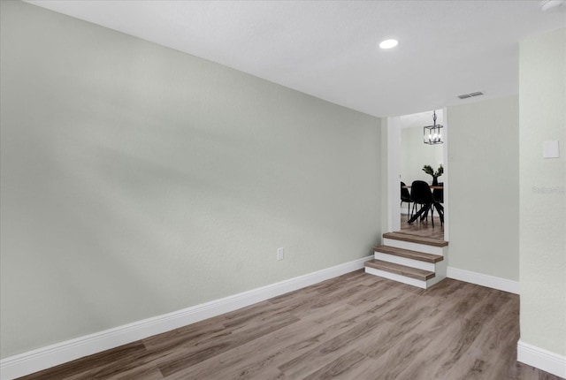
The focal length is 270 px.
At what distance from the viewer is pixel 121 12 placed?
180 centimetres

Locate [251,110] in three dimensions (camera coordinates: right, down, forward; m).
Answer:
(-0.32, -0.82, 2.79)

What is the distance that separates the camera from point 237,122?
8.78 ft

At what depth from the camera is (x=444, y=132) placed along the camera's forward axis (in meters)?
3.73

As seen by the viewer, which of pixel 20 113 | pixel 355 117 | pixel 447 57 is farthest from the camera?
pixel 355 117

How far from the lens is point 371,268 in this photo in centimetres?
377

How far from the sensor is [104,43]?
1.98 meters

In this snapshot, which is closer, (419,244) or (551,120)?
(551,120)

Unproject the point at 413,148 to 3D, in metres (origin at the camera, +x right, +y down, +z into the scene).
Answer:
(3.71, -1.17, 7.77)

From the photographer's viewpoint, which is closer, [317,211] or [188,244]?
[188,244]

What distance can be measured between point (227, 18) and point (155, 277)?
1993 millimetres

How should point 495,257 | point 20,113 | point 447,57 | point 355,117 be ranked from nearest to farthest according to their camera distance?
1. point 20,113
2. point 447,57
3. point 495,257
4. point 355,117

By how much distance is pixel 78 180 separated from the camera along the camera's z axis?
6.15 feet

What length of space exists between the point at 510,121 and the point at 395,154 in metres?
1.59

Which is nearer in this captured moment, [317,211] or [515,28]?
[515,28]

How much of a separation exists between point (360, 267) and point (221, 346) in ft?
8.14

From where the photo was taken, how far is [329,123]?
3.60 metres

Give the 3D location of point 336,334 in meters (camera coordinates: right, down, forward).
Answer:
(0.44, 1.19, 2.26)

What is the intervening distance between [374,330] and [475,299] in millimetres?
1449

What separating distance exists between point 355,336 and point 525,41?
102 inches

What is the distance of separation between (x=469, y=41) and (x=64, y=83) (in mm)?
2925

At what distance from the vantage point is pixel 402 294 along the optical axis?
3080 millimetres

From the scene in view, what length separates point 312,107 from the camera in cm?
339
